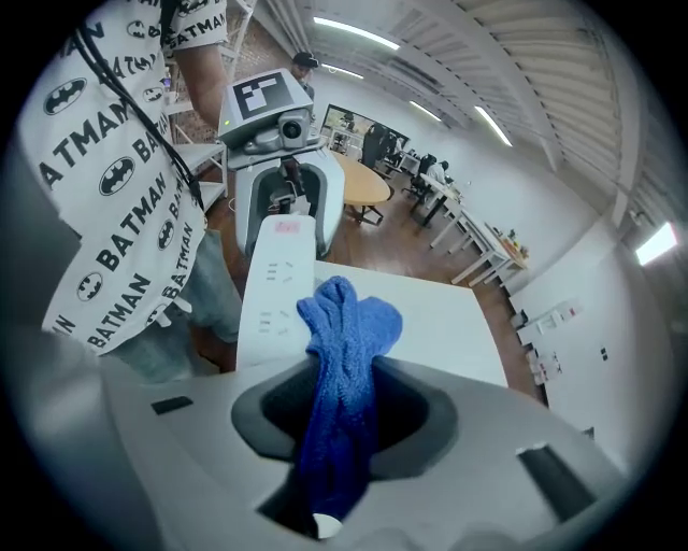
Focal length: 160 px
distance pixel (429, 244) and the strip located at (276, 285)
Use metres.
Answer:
2.892 metres
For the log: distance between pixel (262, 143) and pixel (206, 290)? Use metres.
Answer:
0.315 metres
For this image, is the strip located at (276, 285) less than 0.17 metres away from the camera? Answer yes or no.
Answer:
yes
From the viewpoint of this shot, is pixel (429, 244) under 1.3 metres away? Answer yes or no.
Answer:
no
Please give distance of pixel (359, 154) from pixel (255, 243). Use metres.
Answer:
5.183 metres
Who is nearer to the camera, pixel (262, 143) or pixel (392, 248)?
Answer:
pixel (262, 143)
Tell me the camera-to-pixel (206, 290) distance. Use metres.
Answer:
0.282 metres
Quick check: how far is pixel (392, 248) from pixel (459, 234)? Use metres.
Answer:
2.804 metres
